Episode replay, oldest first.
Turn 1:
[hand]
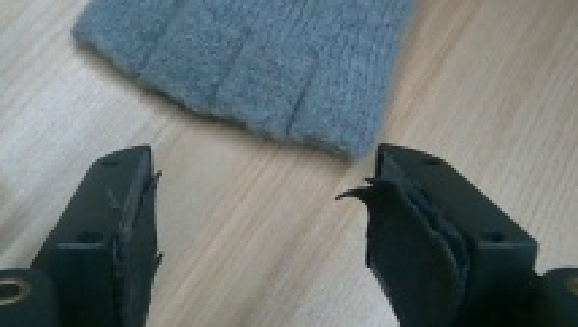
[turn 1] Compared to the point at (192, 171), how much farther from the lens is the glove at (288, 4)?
2.5 centimeters
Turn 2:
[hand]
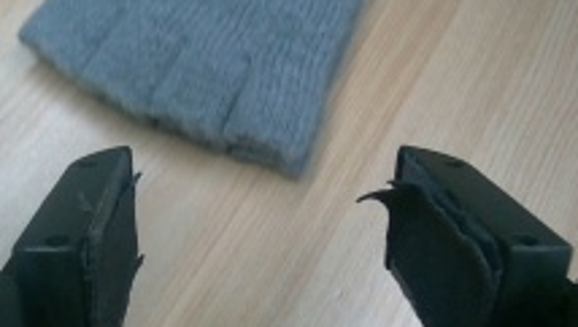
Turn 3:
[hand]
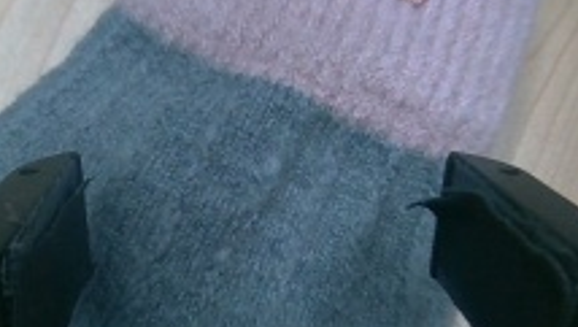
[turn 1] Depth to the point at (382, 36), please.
18.9 centimeters
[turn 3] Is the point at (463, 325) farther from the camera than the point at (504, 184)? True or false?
true
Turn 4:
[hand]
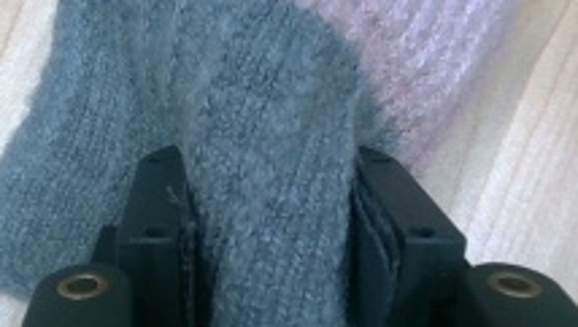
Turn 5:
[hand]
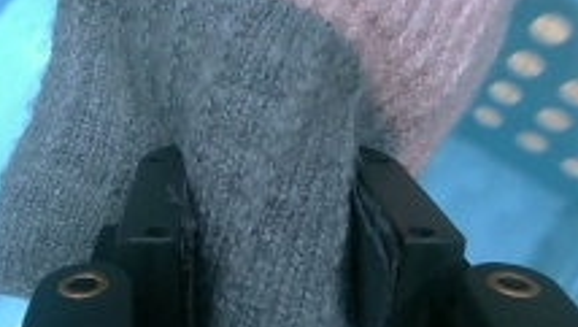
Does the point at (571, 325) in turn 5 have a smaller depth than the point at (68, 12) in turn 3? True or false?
true
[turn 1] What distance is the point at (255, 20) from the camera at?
18.2 centimeters
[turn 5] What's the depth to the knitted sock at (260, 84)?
8.6 centimeters
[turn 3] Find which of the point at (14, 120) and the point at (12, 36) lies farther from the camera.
the point at (12, 36)
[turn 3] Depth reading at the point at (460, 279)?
9.6 centimeters
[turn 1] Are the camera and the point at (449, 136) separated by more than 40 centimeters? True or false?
false
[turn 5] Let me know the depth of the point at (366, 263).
8.3 centimeters
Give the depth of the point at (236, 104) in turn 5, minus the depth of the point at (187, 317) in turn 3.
-2.7 centimeters
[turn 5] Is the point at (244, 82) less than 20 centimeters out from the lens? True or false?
true
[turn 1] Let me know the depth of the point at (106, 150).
15.9 centimeters
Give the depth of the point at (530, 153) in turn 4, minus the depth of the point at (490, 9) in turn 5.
3.6 centimeters
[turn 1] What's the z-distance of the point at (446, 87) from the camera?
19.3 centimeters
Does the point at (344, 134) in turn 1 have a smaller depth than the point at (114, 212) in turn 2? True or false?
false
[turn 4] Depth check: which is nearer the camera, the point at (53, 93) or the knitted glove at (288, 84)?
the knitted glove at (288, 84)
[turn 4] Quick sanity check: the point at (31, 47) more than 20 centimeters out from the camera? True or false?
false
